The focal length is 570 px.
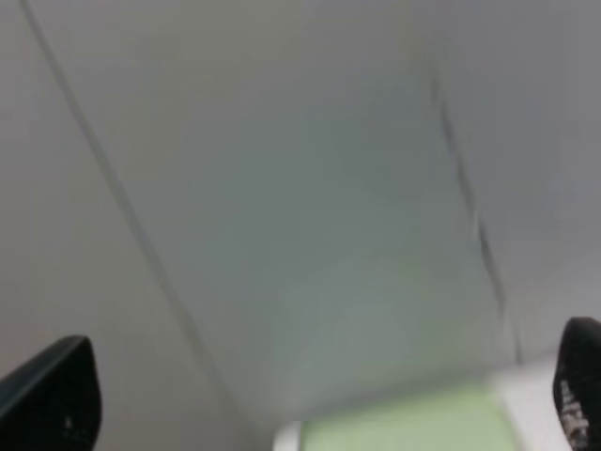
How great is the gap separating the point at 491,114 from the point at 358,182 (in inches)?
5.63

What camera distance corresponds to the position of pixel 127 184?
585 millimetres

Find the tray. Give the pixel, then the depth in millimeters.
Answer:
(405,428), 666 millimeters

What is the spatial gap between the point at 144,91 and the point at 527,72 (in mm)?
360

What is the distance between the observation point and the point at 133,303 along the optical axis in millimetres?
647

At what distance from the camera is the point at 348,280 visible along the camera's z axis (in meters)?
0.632

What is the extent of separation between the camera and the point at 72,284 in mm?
637

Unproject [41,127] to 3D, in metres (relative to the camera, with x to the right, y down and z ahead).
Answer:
(-0.251, -0.093, 0.563)

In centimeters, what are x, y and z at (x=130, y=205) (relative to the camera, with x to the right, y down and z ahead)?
(-17.5, -1.8, 59.5)

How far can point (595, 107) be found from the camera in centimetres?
55.1

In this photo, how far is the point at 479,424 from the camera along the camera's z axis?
0.633 m

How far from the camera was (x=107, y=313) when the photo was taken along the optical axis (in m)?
0.653

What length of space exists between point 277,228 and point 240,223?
0.128 feet

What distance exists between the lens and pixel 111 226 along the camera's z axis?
1.989ft

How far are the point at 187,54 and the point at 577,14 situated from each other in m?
0.355
